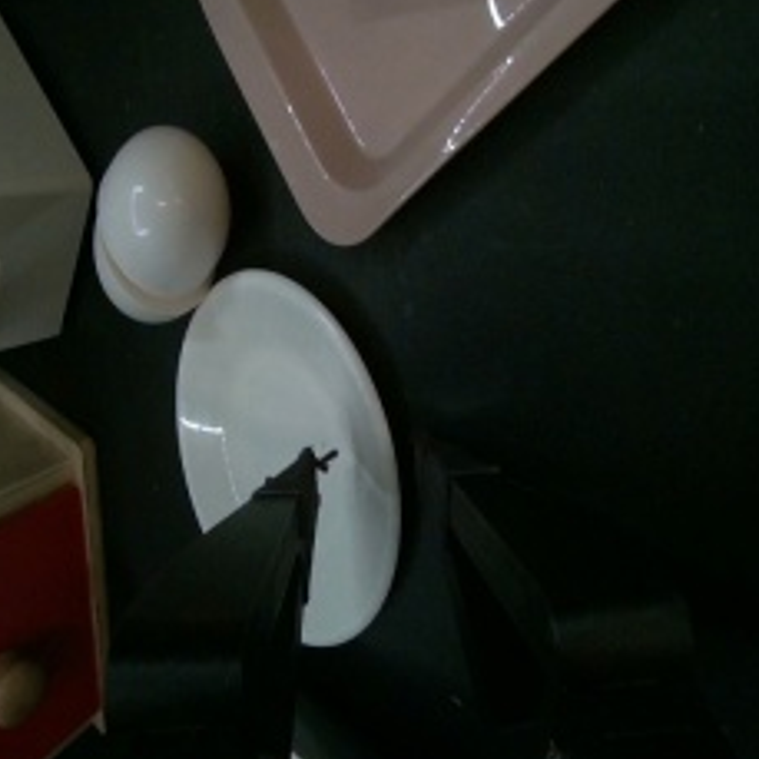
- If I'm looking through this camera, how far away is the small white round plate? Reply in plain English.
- 172 mm from the camera.
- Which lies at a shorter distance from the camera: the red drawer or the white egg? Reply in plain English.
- The white egg.
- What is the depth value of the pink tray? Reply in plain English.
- It's roughly 120 mm from the lens.
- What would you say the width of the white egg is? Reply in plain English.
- About 39 mm, judging by the image.
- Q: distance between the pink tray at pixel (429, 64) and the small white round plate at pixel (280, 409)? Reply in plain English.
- Around 91 mm, point to point.
